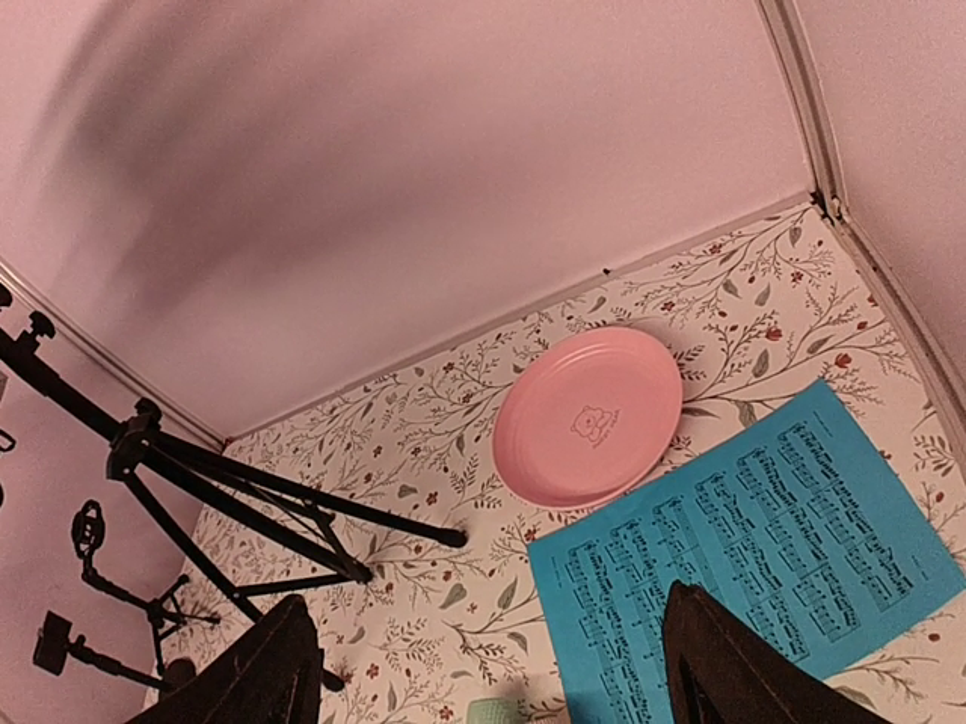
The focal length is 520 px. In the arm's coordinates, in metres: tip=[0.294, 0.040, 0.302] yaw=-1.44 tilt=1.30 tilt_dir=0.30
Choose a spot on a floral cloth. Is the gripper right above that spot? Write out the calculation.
Floral cloth: at (762, 309)
Spot straight below the gripper: (732, 701)
Offset right in the image: about 0.132 m
Offset up in the image: about 0.318 m
Image right, in the arm's axes = (cos(yaw), sin(yaw)) = (cos(-1.44), sin(-1.44)) = (0.130, -0.991)
Image up, in the arm's axes = (-sin(yaw), cos(yaw)) = (0.991, 0.130)
Move = offset right * image right + offset up * image up = 0.132 * (0.130, -0.991) + 0.318 * (0.991, 0.130) = (0.332, -0.089) m
Target = tip + move = (0.294, 0.040) + (0.332, -0.089) = (0.626, -0.049) m
Distance to move = sqrt(0.332^2 + (-0.089)^2) = 0.344 m
Lined up (within 0.02 m)? 0.344 >= 0.02, so no
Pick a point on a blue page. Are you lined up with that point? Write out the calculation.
Blue page: at (793, 521)
Spot straight below the gripper: (732, 701)
Offset right in the image: about 0.075 m
Offset up in the image: about 0.113 m
Image right, in the arm's axes = (cos(yaw), sin(yaw)) = (cos(-1.44), sin(-1.44)) = (0.130, -0.991)
Image up, in the arm's axes = (-sin(yaw), cos(yaw)) = (0.991, 0.130)
Move = offset right * image right + offset up * image up = 0.075 * (0.130, -0.991) + 0.113 * (0.991, 0.130) = (0.122, -0.060) m
Target = tip + move = (0.294, 0.040) + (0.122, -0.060) = (0.416, -0.020) m
Distance to move = sqrt(0.122^2 + (-0.060)^2) = 0.136 m
Lined up (within 0.02 m)? 0.136 >= 0.02, so no
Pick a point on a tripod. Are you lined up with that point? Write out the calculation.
Tripod: at (189, 466)
Spot straight below the gripper: (732, 701)
Offset right in the image: about -0.323 m
Offset up in the image: about 0.181 m
Image right, in the arm's axes = (cos(yaw), sin(yaw)) = (cos(-1.44), sin(-1.44)) = (0.130, -0.991)
Image up, in the arm's axes = (-sin(yaw), cos(yaw)) = (0.991, 0.130)
Move = offset right * image right + offset up * image up = -0.323 * (0.130, -0.991) + 0.181 * (0.991, 0.130) = (0.137, 0.344) m
Target = tip + move = (0.294, 0.040) + (0.137, 0.344) = (0.431, 0.384) m
Distance to move = sqrt(0.137^2 + 0.344^2) = 0.370 m
Lined up (within 0.02 m)? 0.370 >= 0.02, so no
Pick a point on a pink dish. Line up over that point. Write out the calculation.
Pink dish: at (589, 418)
Spot straight below the gripper: (732, 701)
Offset right in the image: about -0.066 m
Offset up in the image: about 0.282 m
Image right, in the arm's axes = (cos(yaw), sin(yaw)) = (cos(-1.44), sin(-1.44)) = (0.130, -0.991)
Image up, in the arm's axes = (-sin(yaw), cos(yaw)) = (0.991, 0.130)
Move = offset right * image right + offset up * image up = -0.066 * (0.130, -0.991) + 0.282 * (0.991, 0.130) = (0.271, 0.102) m
Target = tip + move = (0.294, 0.040) + (0.271, 0.102) = (0.565, 0.142) m
Distance to move = sqrt(0.271^2 + 0.102^2) = 0.290 m
Lined up already (within 0.02 m)? 0.290 >= 0.02, so no
